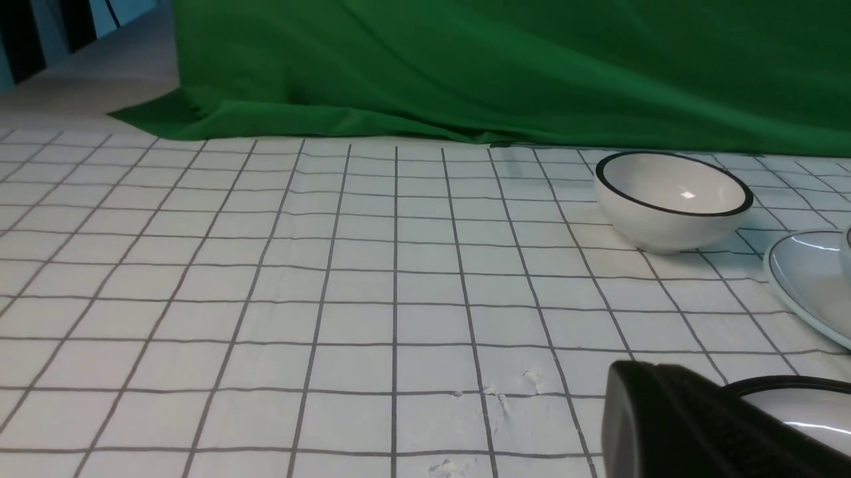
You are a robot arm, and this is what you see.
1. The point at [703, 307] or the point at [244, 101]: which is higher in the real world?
point at [244, 101]
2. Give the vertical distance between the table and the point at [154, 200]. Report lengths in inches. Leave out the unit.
0.0
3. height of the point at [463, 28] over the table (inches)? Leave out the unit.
4.5
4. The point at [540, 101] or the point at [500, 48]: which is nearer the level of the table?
point at [540, 101]
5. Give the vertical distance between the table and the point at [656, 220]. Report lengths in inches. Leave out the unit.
1.7
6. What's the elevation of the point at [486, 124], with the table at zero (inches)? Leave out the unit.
0.7
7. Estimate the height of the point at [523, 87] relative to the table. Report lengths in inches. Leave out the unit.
2.3
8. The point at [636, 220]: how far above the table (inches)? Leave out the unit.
1.4
